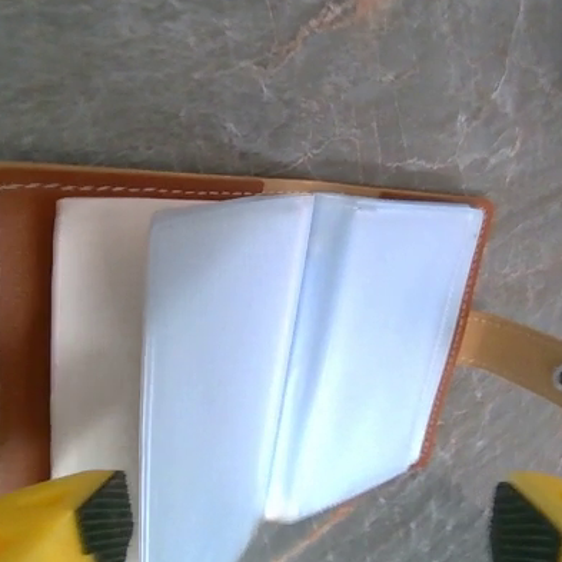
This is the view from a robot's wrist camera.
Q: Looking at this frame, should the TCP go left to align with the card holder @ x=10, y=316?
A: Yes.
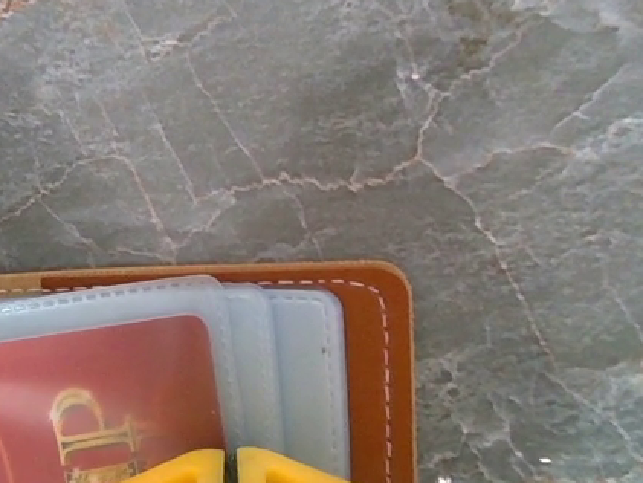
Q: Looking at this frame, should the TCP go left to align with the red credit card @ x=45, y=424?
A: Yes.
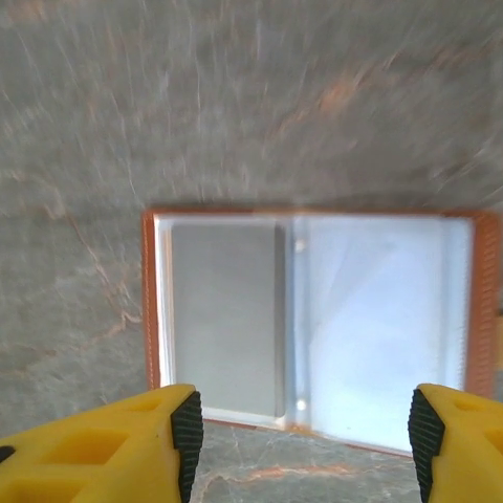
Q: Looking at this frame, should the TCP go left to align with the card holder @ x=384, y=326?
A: No.
